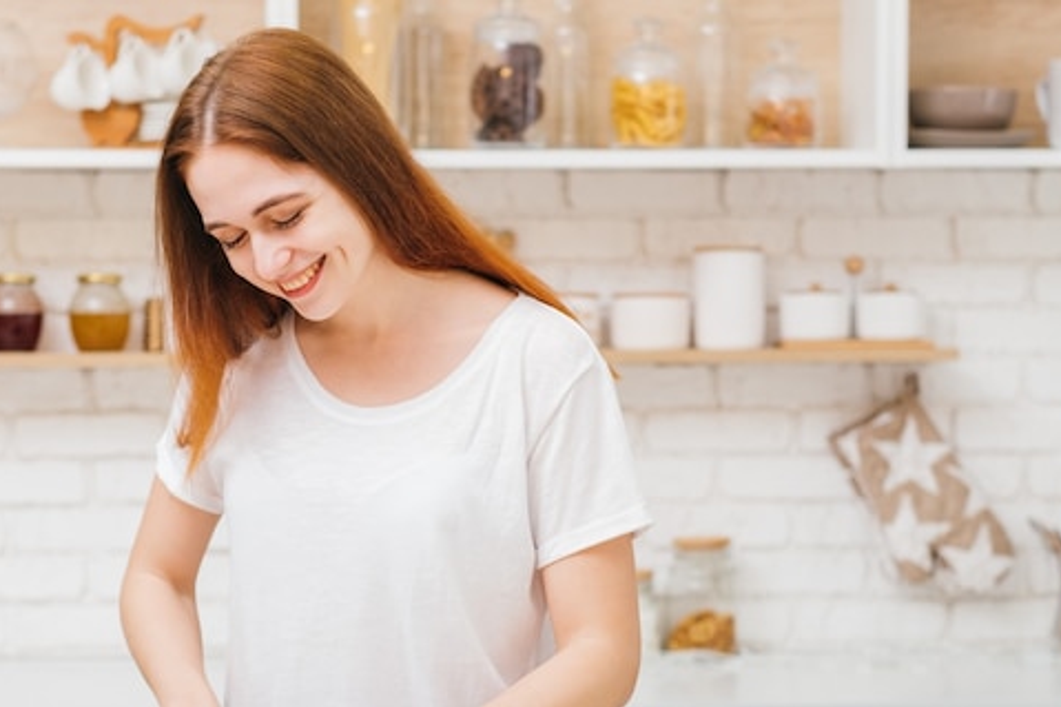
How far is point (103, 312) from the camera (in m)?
3.717
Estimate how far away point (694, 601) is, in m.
3.822
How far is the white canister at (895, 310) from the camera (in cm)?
376.6
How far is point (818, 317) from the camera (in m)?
3.762
